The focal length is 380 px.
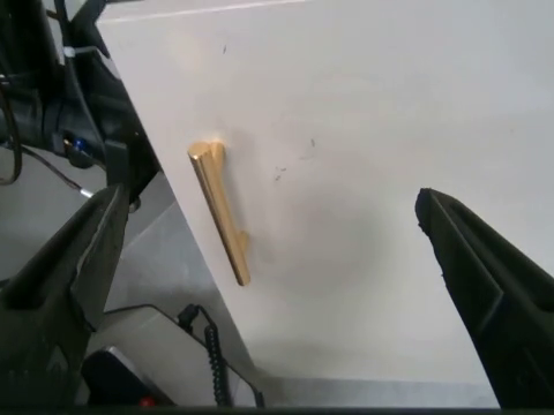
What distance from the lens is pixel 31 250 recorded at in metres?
0.780

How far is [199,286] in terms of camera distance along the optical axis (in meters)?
0.910

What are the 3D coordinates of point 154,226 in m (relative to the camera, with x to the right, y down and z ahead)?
(-0.337, 0.052, 1.012)

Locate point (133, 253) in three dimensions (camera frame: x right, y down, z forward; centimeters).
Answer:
(-38.1, 12.0, 97.5)

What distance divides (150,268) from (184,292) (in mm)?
118

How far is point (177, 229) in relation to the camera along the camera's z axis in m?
1.000

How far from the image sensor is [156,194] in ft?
3.266

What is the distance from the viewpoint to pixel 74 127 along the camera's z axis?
29.7 cm

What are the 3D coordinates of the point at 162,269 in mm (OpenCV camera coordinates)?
(-293, 157, 944)

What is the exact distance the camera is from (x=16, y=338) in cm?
6.8

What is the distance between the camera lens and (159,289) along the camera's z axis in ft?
2.999

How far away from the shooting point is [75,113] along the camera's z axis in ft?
0.966

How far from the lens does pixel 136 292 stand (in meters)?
0.916
